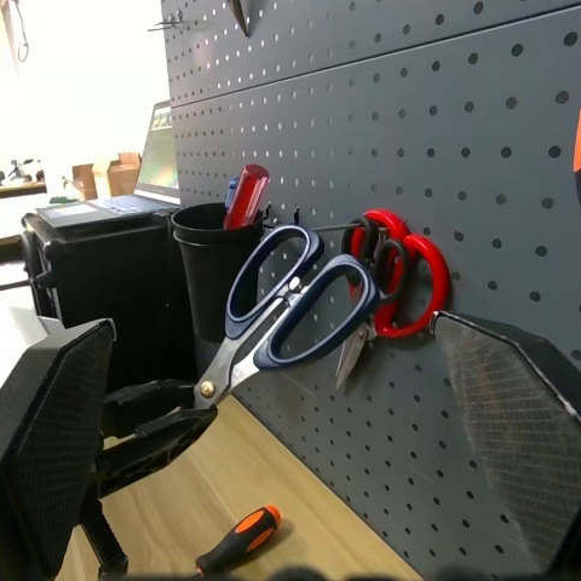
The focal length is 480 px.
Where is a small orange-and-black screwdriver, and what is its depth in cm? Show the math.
Pixel: (239, 544)
Endpoints: (230, 529), (250, 555)
Size in pixels = √((250 - 230)² + (555 - 529)²) = 33 px
Physical size ≈ 2.6 cm
Distance = focal length · physical size / size in pixels = 480 · 2.6 / 33 = 37.8 cm
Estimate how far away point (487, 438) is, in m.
0.087
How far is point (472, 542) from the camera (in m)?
0.311
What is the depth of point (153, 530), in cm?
43.2
